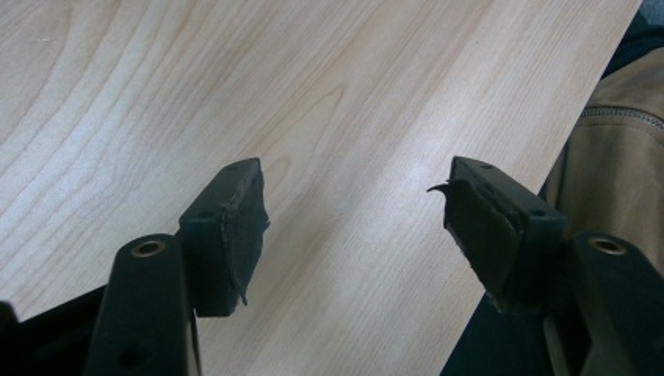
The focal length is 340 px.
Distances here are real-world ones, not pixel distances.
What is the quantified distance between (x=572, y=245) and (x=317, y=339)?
0.420 feet

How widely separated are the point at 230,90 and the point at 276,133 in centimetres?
3.1

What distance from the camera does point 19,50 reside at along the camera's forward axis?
15.3 centimetres

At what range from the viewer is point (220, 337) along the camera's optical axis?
157 millimetres

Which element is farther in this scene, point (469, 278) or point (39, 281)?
point (469, 278)

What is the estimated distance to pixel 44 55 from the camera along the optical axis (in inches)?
6.09

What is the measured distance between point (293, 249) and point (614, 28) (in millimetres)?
250

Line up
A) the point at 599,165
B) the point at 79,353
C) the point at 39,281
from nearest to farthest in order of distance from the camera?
the point at 79,353 → the point at 39,281 → the point at 599,165

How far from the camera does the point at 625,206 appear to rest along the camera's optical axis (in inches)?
8.33

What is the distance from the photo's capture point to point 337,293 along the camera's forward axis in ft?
0.554

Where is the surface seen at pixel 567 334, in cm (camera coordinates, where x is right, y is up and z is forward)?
(4.5, -2.8, 6.4)

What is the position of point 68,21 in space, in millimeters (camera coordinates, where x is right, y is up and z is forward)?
(-124, 78, 158)

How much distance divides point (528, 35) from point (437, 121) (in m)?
0.086

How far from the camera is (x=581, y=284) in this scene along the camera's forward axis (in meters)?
0.061

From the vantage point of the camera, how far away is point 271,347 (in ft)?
0.527

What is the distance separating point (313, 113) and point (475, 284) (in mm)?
126

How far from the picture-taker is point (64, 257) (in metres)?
0.148

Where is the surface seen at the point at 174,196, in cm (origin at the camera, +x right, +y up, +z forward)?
(-7.4, -0.4, 15.9)

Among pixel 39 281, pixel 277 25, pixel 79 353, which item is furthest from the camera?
pixel 277 25

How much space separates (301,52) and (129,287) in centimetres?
14.8

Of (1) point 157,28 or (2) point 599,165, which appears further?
(2) point 599,165

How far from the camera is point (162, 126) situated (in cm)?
16.1

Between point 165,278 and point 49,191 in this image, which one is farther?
point 49,191
